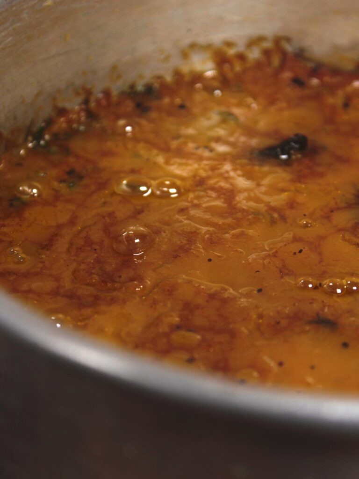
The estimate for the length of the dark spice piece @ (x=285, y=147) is 2.2 cm.
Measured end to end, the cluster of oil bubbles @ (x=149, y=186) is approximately 2.8 cm.
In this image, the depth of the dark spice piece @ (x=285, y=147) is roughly 39.4 cm.
